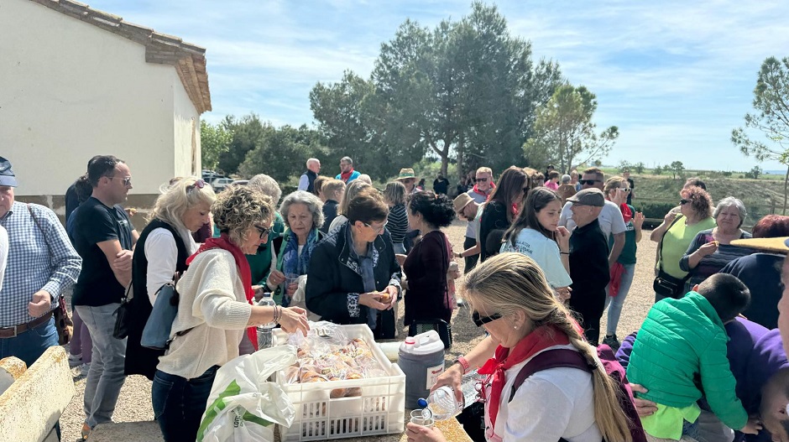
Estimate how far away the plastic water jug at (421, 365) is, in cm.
240.0
